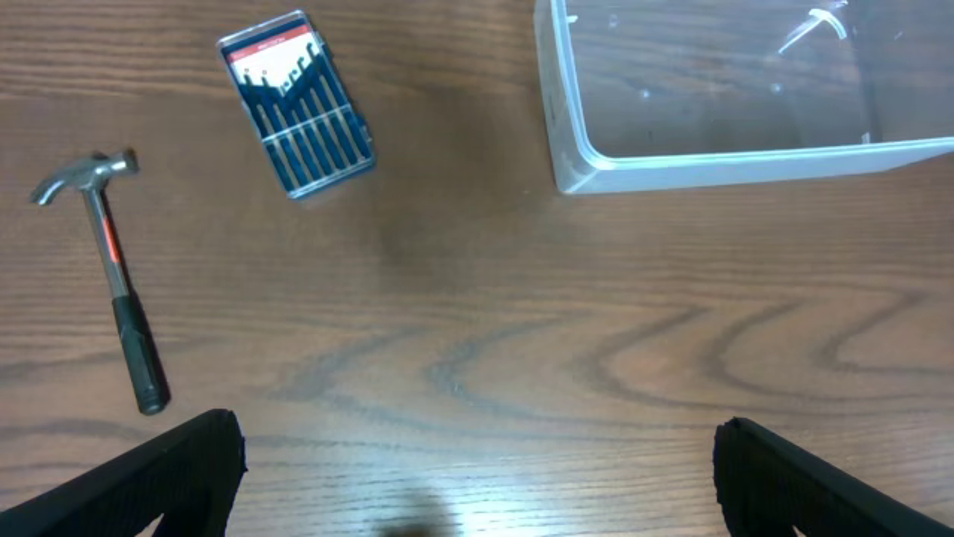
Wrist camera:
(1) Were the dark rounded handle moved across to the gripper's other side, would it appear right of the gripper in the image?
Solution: yes
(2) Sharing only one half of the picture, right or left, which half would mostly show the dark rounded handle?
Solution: left
